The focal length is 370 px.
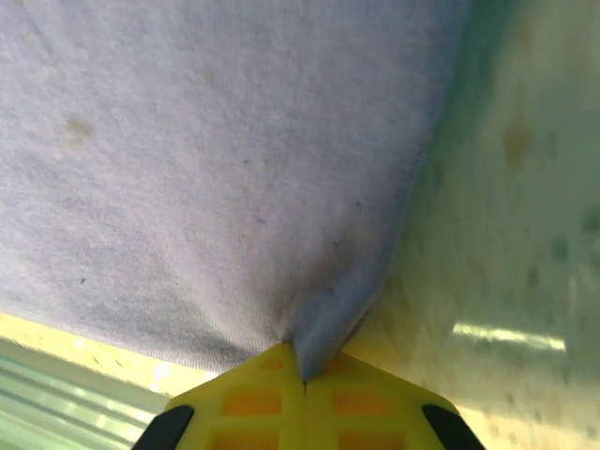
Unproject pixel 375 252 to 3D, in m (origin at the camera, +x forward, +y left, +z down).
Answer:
(0.069, -0.014, 0.005)

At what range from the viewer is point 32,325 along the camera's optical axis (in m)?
0.14

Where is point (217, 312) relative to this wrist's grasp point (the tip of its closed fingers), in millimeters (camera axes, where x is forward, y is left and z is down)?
(2, 23, -13)

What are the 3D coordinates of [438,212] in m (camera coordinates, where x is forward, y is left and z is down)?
(0.061, -0.023, -0.003)

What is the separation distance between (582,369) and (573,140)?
47mm

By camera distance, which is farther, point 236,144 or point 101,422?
point 101,422

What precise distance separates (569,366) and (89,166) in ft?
0.36

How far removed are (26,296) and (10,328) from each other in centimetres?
4.7

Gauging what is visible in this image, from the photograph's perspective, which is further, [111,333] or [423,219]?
[111,333]

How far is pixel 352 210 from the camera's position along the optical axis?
6.7 cm

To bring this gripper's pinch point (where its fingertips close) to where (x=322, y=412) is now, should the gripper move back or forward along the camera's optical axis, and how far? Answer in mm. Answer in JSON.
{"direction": "back", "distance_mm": 32}

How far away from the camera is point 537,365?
7.2 cm

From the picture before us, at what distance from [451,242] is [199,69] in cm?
5.3

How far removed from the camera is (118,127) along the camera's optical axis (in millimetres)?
77

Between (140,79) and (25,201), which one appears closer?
(140,79)

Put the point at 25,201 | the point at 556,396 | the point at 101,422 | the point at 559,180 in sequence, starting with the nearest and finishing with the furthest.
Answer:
1. the point at 559,180
2. the point at 556,396
3. the point at 25,201
4. the point at 101,422

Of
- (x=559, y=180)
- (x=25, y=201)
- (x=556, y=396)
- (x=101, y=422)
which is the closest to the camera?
(x=559, y=180)

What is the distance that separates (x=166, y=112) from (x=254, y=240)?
0.100ft

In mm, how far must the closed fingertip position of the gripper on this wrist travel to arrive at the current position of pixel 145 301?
48

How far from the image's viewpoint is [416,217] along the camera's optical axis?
0.06 metres

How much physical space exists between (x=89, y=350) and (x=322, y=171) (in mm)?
126

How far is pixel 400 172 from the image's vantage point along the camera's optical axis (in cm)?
6.0

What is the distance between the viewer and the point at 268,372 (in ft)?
0.25

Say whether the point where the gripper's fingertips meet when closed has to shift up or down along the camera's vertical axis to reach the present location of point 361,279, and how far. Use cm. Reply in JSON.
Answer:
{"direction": "up", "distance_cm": 2.4}

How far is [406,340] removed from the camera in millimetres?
80

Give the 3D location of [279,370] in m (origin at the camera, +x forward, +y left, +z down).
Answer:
(0.076, 0.004, 0.030)

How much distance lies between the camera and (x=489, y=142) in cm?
5.2
